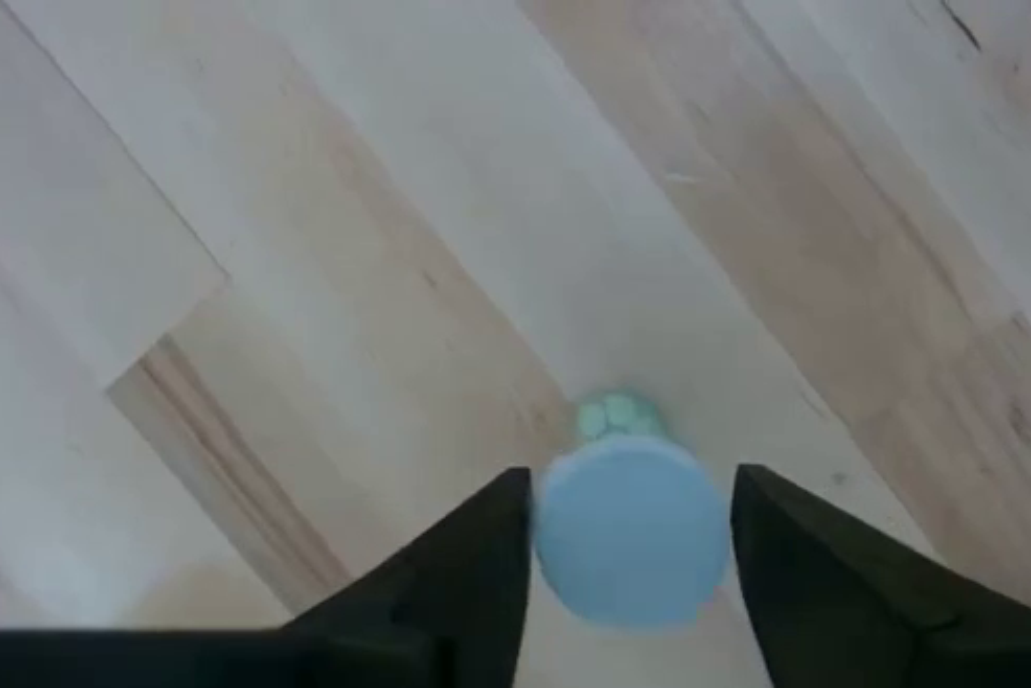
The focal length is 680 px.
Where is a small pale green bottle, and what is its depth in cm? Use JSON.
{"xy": [620, 415], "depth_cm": 15.0}
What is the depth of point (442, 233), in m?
0.149
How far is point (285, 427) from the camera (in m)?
0.159
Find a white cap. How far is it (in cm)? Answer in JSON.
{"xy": [626, 548], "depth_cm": 9.6}
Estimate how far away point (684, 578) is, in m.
0.096
